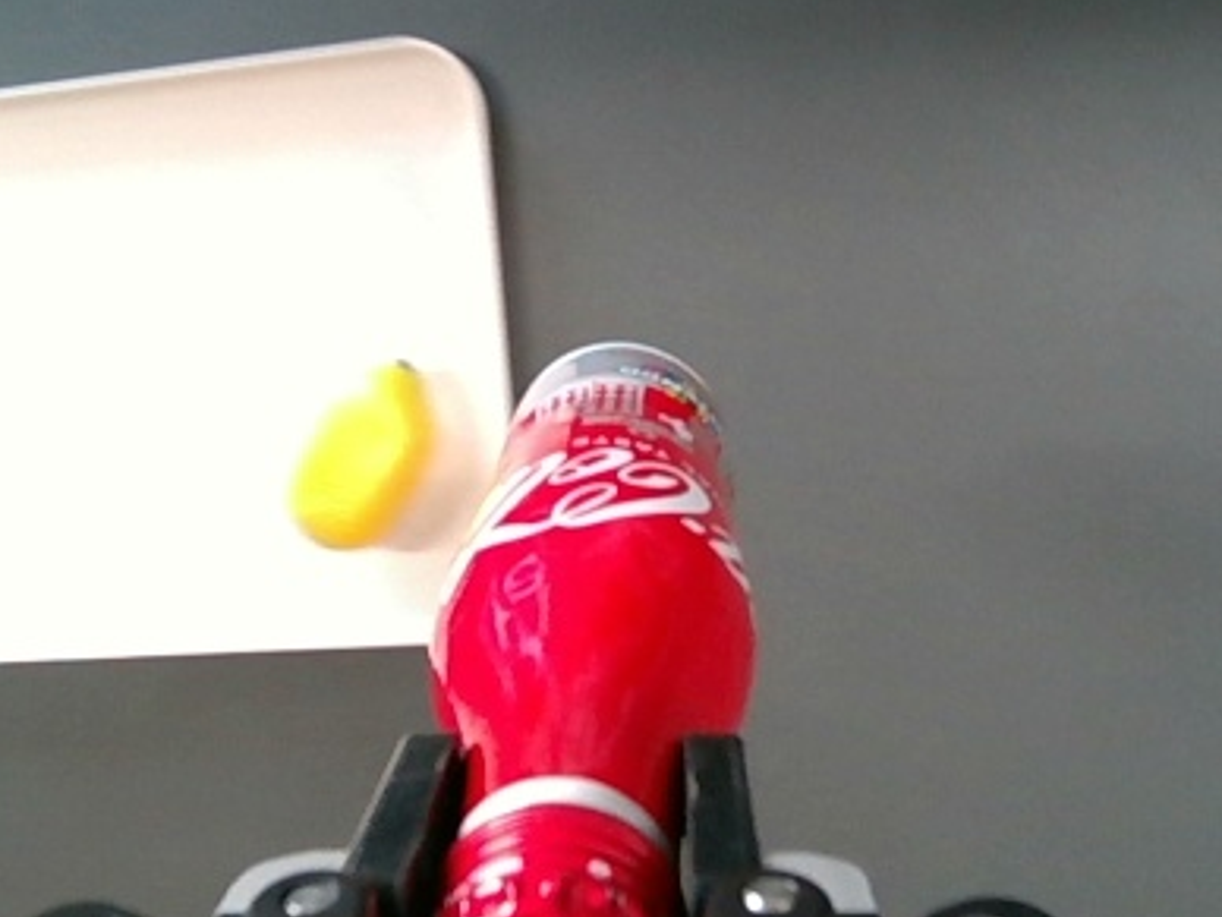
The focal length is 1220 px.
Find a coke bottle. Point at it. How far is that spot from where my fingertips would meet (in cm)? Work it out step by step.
Where the fingertips would meet: at (555, 803), depth ≈ 15.5 cm
Coke bottle: at (587, 666), depth ≈ 14.9 cm
Ahead = object depth - fingertip depth = 14.9 - 15.5 = -0.6 cm
Right of the fingertips ≈ 0.4 cm
Down from the fingertips ≈ -1.9 cm
Straight-line distance = sqrt(ahead^2 + right^2 + down^2) = sqrt((-0.6)^2 + 0.4^2 + (-1.9)^2) = 2.0 cm
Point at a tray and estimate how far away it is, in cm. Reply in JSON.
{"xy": [17, 480], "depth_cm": 55.3}
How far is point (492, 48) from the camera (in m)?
0.515
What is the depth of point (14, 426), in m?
0.552
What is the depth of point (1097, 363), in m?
0.490
